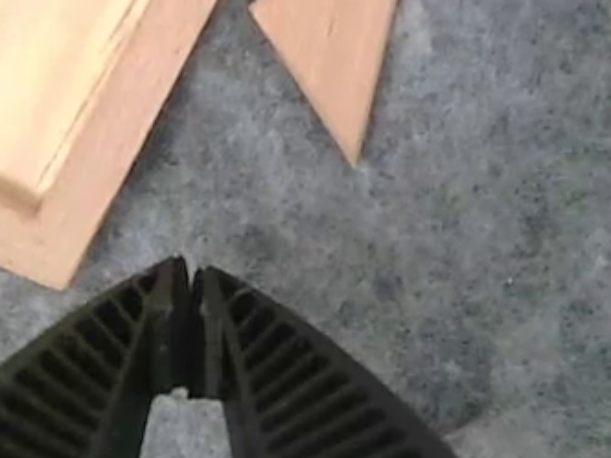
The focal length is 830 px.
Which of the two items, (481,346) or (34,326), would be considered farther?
(481,346)

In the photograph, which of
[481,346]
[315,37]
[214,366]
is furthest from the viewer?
[481,346]

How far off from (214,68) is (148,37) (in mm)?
13

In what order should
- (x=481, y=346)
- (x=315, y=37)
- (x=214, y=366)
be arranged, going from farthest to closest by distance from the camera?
(x=481, y=346)
(x=315, y=37)
(x=214, y=366)

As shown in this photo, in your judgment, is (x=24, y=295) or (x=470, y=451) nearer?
(x=24, y=295)

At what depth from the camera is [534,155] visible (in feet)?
0.534

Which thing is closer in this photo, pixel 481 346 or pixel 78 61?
pixel 78 61

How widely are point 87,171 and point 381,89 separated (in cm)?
5.6

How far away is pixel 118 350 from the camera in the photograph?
4.27 inches

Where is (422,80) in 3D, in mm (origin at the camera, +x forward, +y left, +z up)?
(155, -22, 28)

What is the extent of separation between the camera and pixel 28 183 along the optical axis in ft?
0.463

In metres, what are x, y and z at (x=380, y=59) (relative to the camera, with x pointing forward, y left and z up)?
(0.146, -0.013, 0.030)

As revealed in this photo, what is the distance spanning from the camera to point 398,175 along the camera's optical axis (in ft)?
0.517

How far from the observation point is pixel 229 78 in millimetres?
146

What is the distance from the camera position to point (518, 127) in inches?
6.33

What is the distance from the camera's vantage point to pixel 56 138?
5.53 inches

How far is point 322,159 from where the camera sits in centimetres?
15.3

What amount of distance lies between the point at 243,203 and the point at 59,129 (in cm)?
3.5

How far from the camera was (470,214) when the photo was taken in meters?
0.163

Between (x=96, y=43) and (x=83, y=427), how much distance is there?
0.230ft

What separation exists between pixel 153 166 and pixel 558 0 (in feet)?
0.269

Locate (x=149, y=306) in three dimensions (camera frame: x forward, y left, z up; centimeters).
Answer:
(11.8, 2.2, -1.1)
